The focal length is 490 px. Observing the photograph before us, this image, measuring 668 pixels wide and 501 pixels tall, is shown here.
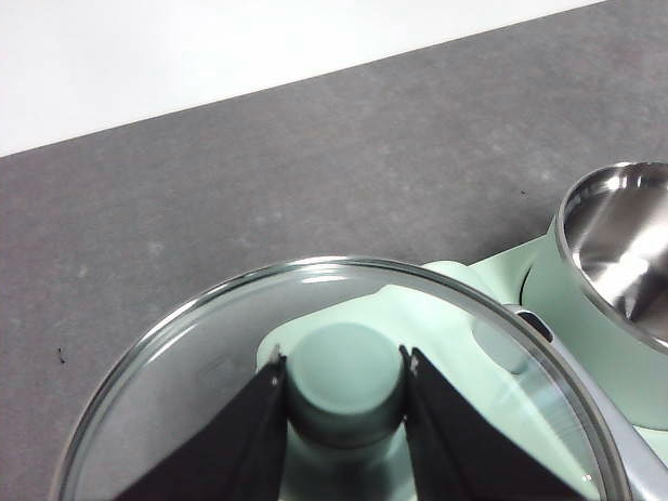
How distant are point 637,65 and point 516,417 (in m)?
0.69

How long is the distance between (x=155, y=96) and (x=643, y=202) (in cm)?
50.1

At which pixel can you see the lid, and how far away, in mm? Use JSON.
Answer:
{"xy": [209, 348], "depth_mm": 170}

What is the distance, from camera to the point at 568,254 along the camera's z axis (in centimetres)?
28.4

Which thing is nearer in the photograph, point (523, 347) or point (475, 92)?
point (523, 347)

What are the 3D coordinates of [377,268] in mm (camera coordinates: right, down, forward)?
(17, 7, 190)

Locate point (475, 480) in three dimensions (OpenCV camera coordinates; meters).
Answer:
(0.021, 0.033, 0.071)

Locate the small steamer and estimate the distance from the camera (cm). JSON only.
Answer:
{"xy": [625, 251], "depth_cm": 37.1}

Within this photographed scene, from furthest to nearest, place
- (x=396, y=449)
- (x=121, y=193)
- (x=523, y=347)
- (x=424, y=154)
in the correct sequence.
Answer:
(x=424, y=154), (x=121, y=193), (x=523, y=347), (x=396, y=449)

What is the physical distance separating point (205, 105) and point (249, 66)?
7.2 centimetres

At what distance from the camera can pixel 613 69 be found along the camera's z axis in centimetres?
65.4

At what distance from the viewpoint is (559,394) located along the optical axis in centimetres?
15.4

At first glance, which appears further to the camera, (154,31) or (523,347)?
(154,31)

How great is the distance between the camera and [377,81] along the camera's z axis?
2.095ft

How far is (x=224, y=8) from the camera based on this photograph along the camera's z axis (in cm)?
53.1

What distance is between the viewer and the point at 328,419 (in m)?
0.10

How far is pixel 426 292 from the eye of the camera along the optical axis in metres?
0.18

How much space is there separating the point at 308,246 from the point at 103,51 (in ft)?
0.96

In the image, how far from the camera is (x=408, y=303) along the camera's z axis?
182 mm
